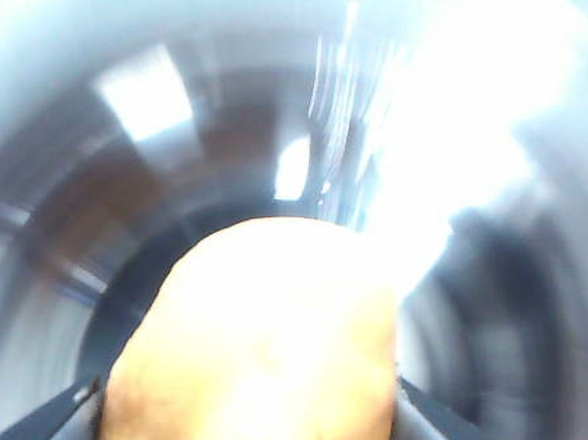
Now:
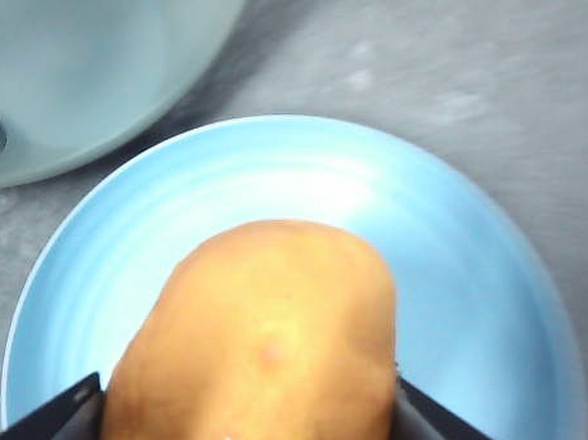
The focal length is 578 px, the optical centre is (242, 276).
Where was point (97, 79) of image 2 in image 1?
out of view
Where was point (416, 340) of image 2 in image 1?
out of view
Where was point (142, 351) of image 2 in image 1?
moved
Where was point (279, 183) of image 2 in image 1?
out of view
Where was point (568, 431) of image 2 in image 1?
out of view
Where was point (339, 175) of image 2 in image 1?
out of view
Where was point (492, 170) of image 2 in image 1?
out of view
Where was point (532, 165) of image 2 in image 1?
out of view
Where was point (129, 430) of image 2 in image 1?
moved
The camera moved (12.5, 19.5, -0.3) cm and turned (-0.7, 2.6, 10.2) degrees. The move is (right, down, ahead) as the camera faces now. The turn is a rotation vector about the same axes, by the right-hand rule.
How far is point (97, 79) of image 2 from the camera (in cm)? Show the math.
Same point in image 1: out of view, so can't triangulate
Estimated depth ~ 19.6 cm
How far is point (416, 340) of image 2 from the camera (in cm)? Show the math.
Same point in image 1: out of view, so can't triangulate
Estimated depth ~ 22.5 cm
